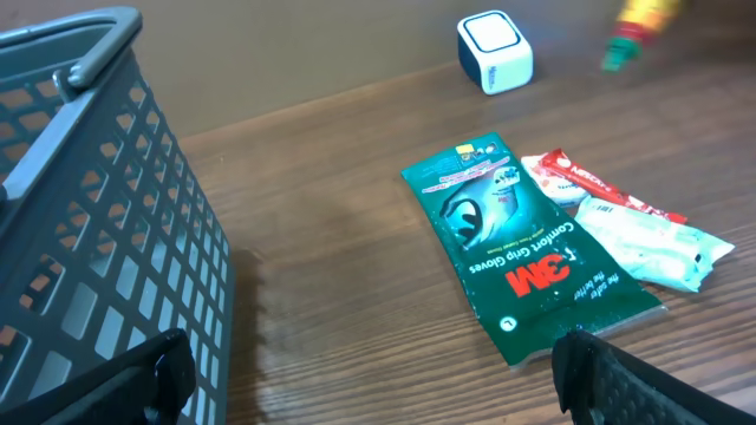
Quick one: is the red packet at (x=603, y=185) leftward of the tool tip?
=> No.
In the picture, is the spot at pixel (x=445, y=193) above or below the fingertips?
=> Above.
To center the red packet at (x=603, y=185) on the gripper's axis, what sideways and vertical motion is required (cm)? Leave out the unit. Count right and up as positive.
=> (24.9, -8.6)
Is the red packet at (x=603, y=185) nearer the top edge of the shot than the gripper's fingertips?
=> Yes.
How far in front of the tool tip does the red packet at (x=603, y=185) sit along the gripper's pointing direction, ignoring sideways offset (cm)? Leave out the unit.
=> 32.3
